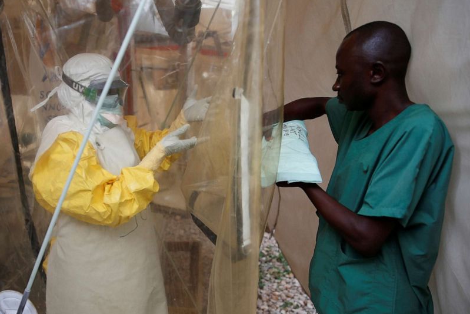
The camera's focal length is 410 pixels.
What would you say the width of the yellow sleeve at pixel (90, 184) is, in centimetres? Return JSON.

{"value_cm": 21}

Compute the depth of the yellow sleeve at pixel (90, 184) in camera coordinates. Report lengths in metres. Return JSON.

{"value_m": 1.14}

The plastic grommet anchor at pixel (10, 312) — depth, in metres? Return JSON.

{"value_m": 1.24}

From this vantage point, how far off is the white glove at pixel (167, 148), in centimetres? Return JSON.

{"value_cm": 126}

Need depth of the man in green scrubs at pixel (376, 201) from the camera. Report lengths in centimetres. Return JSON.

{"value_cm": 102}

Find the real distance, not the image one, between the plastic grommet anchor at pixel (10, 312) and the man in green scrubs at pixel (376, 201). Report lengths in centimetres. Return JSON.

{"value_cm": 110}

